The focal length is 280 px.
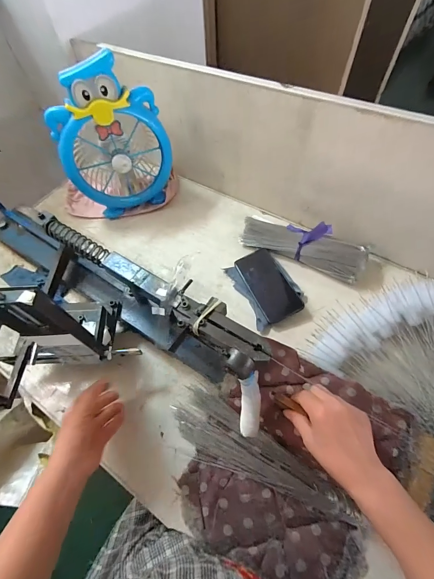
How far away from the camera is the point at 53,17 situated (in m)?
0.75

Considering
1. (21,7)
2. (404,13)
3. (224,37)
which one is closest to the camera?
(21,7)

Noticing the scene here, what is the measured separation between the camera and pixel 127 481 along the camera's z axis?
0.43m

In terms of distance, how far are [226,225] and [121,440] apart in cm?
49.1

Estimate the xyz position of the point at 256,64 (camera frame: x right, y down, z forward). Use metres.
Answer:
(0.180, -1.011, 1.277)

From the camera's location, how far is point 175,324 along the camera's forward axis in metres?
0.49

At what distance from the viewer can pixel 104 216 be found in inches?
28.40

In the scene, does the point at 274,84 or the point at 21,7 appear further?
the point at 21,7

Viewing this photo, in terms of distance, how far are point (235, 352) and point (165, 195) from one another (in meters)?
0.50

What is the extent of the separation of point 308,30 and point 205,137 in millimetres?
818

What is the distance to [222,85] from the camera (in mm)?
537

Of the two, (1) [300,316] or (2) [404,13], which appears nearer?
(1) [300,316]

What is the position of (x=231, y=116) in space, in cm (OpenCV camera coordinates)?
(3.0, -35.1, 57.8)

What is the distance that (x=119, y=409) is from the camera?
0.43m

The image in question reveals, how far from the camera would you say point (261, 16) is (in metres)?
1.14

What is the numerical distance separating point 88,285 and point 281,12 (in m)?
1.26

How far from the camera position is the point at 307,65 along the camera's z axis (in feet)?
3.69

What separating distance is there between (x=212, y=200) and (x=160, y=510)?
0.64m

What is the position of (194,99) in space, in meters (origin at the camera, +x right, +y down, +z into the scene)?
(-0.046, -0.389, 0.580)

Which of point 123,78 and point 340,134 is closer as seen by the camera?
point 340,134

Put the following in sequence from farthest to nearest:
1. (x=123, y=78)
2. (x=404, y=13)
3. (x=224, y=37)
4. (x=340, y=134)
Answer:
(x=404, y=13) > (x=224, y=37) > (x=123, y=78) > (x=340, y=134)

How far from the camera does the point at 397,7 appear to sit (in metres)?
1.68

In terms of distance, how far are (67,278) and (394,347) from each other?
2.069 feet
